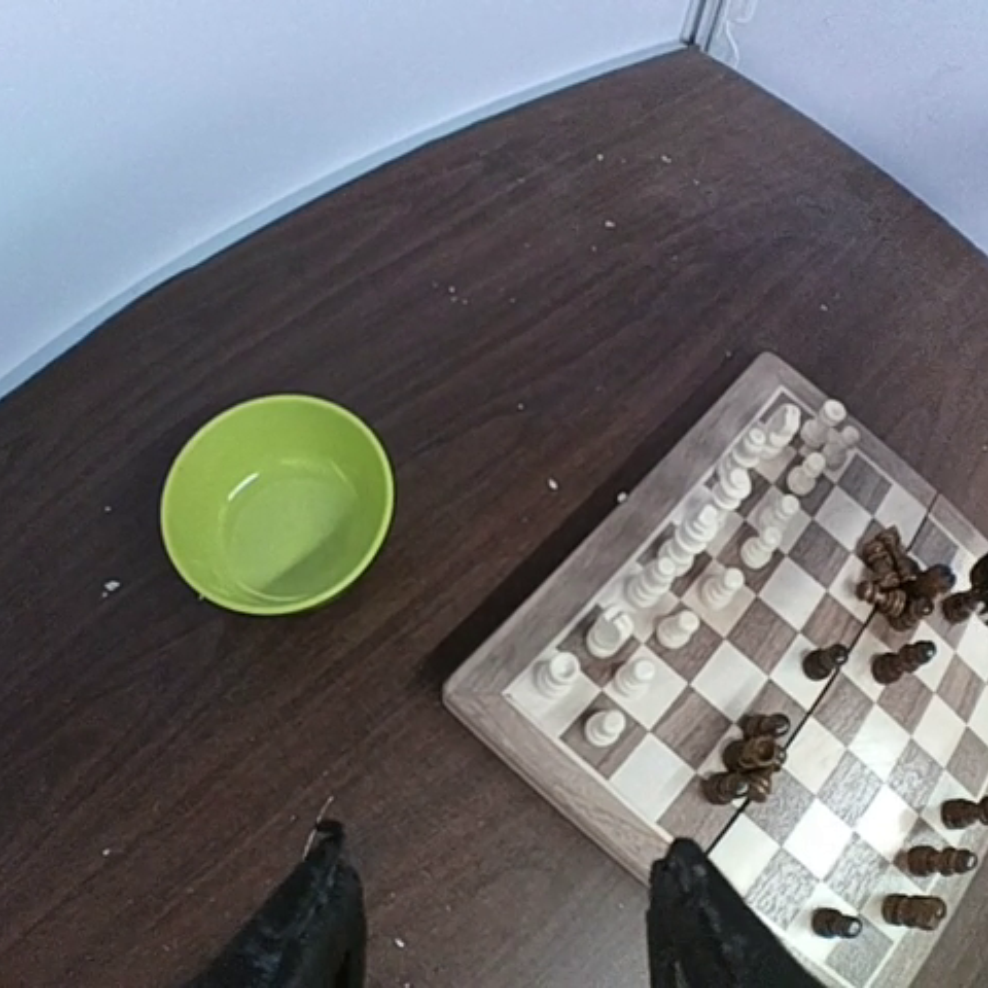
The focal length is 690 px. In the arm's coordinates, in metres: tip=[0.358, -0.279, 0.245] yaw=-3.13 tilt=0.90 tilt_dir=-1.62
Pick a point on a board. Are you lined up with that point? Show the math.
Board: at (877, 752)
Going straight down, the gripper lands at: (470, 852)
Error right in the picture ≈ 0.206 m
Error up in the picture ≈ 0.037 m
Picture right, in the arm's axes = (cos(yaw), sin(yaw)) = (cos(-3.13), sin(-3.13)) = (-1.000, -0.012)
Picture up, in the arm's axes = (-sin(yaw), cos(yaw)) = (0.012, -1.000)
Move = error right × picture right + error up × picture up = 0.206 × (-1.000, -0.012) + 0.037 × (0.012, -1.000) = (-0.206, -0.039) m
New position = tip + move = (0.358, -0.279) + (-0.206, -0.039) = (0.152, -0.318) m
Distance to move = √((-0.206)² + (-0.039)²) = 0.210 m
Lined up (within 0.02 m)? 0.210 ≥ 0.02, so no
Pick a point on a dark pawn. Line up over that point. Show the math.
Dark pawn: at (818, 663)
Going straight down, the gripper lands at: (470, 852)
Error right in the picture ≈ 0.168 m
Error up in the picture ≈ 0.083 m
Picture right, in the arm's axes = (cos(yaw), sin(yaw)) = (cos(-3.13), sin(-3.13)) = (-1.000, -0.012)
Picture up, in the arm's axes = (-sin(yaw), cos(yaw)) = (0.012, -1.000)
Move = error right × picture right + error up × picture up = 0.168 × (-1.000, -0.012) + 0.083 × (0.012, -1.000) = (-0.167, -0.085) m
New position = tip + move = (0.358, -0.279) + (-0.167, -0.085) = (0.191, -0.364) m
Distance to move = √((-0.167)² + (-0.085)²) = 0.187 m
Lined up before moving (within 0.02 m)? 0.187 ≥ 0.02, so no
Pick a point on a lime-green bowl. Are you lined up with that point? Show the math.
Lime-green bowl: at (278, 499)
Going straight down, the gripper lands at: (470, 852)
Error right in the picture ≈ -0.106 m
Error up in the picture ≈ 0.171 m
Picture right, in the arm's axes = (cos(yaw), sin(yaw)) = (cos(-3.13), sin(-3.13)) = (-1.000, -0.012)
Picture up, in the arm's axes = (-sin(yaw), cos(yaw)) = (0.012, -1.000)
Move = error right × picture right + error up × picture up = -0.106 × (-1.000, -0.012) + 0.171 × (0.012, -1.000) = (0.108, -0.170) m
New position = tip + move = (0.358, -0.279) + (0.108, -0.170) = (0.466, -0.449) m
Distance to move = √(0.108² + (-0.170)²) = 0.201 m
Lined up (within 0.02 m)? 0.201 ≥ 0.02, so no
